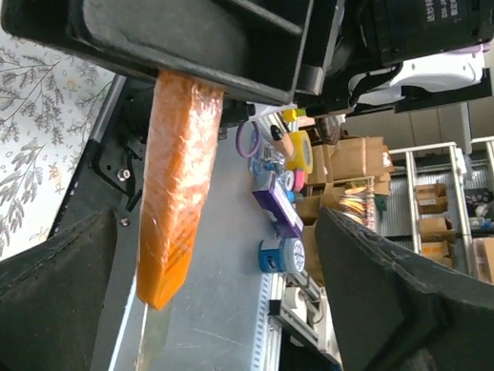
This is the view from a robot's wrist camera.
The lateral correction needed for the orange cutter is to the left.
From the lens, the orange cutter is about 130 mm away.
